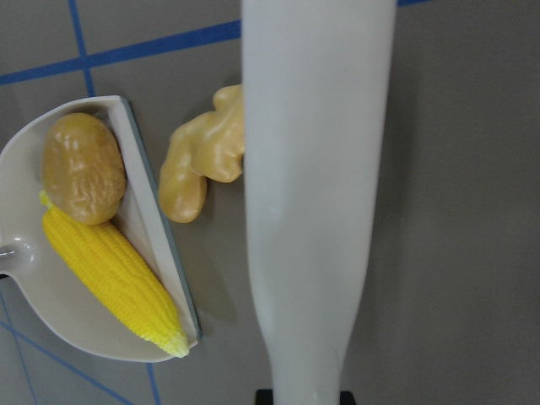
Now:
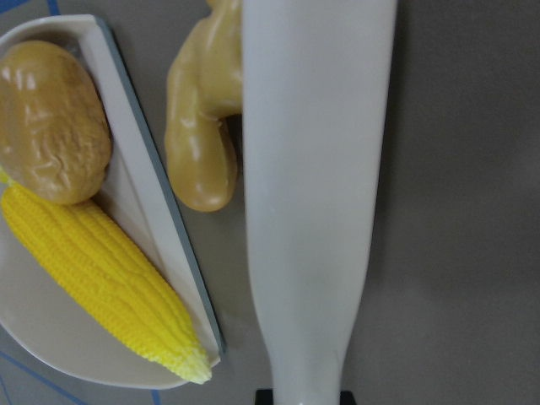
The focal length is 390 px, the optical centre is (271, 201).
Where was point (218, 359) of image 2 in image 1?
[196, 342]
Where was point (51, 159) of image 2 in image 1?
[84, 195]
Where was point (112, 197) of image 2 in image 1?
[124, 219]
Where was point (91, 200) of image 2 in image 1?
[109, 221]
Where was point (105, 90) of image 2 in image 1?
[123, 145]
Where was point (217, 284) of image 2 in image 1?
[196, 287]
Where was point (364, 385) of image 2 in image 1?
hidden
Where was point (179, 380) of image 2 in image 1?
[166, 355]
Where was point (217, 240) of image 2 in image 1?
[197, 255]
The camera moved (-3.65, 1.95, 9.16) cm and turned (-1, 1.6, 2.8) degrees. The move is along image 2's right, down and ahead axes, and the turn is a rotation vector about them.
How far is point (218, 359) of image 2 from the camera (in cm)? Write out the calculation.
In image 1: (196, 342)
Lens distortion: small
With the camera's turn undone = (196, 342) rotated by (1, -1.6, -2.8) degrees = (192, 339)
Disparity in x = 192 - 218 = -26 px
Pixels from centre = 192 - 271 = -79 px
Depth = (focal length × move right - pixels from centre × move ahead) / disparity = (390 × (-3.65) - (-79) × 9.16) / (-26) = (-1423.5 - (-723.64)) / (-26) = -699.86 / (-26) = 26.9 cm
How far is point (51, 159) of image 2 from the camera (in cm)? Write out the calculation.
In image 1: (84, 195)
Lens distortion: small
With the camera's turn undone = (84, 195) rotated by (1, -1.6, -2.8) degrees = (70, 198)
Disparity in y = 198 - 159 = 39 px
Pixels from centre = 198 - 201 = -3 px
Depth = (focal length × move down - pixels from centre × move ahead) / disparity = (390 × 1.95 - (-3) × 9.16) / 39 = (760.5 - (-27.48)) / 39 = 787.98 / 39 = 20.2 cm
